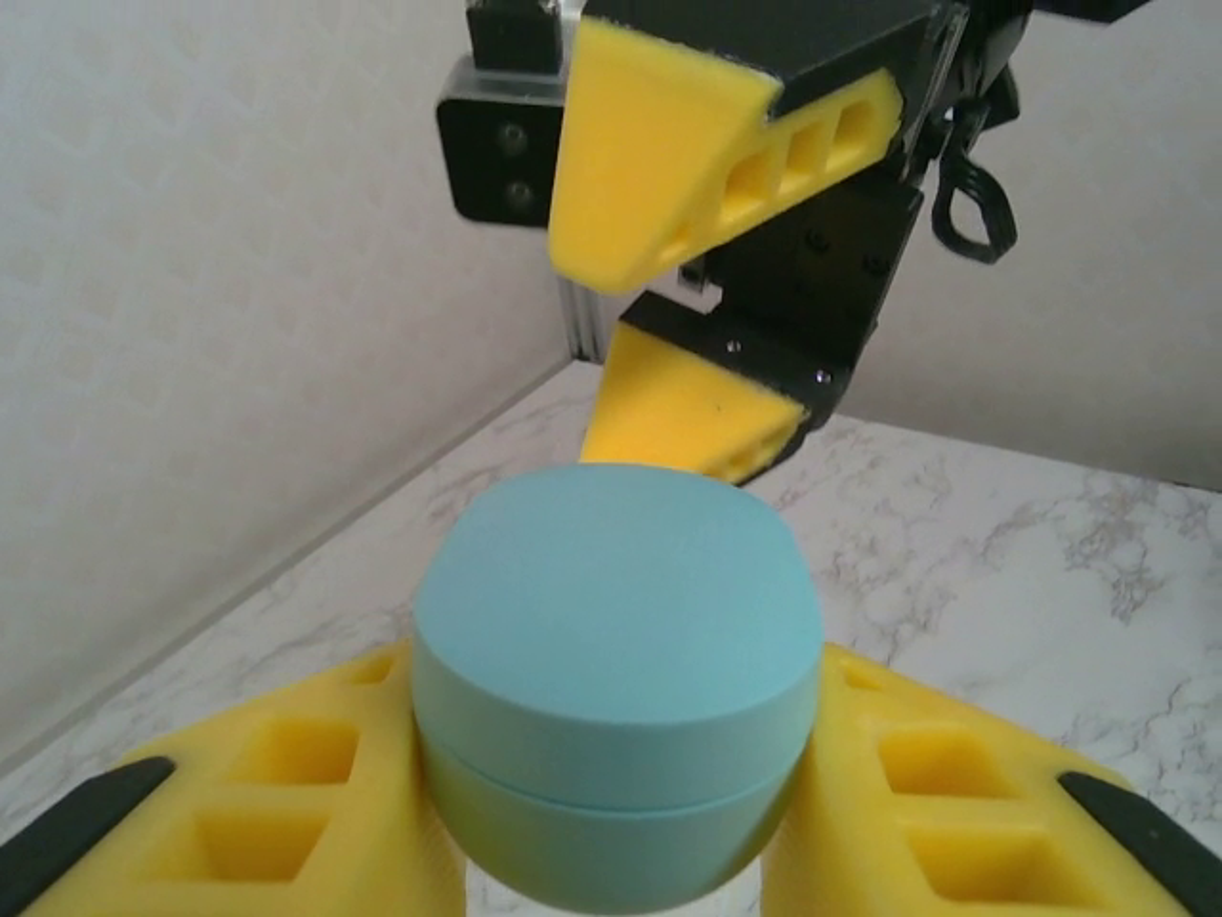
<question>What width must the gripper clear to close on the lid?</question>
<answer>About 0.035m</answer>
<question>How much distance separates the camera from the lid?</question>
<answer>About 0.064m</answer>
